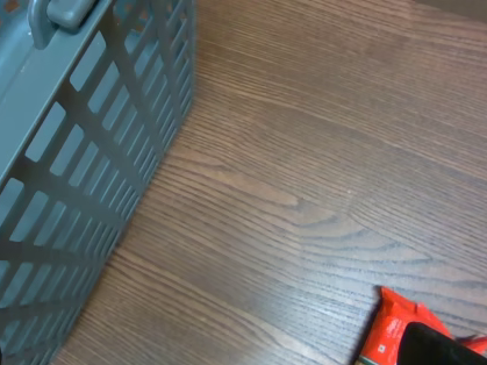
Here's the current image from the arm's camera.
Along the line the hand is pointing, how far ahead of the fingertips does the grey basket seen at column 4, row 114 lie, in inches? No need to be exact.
approx. 3 in
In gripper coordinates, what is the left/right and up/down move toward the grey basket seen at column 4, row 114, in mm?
left: 69 mm, up: 43 mm
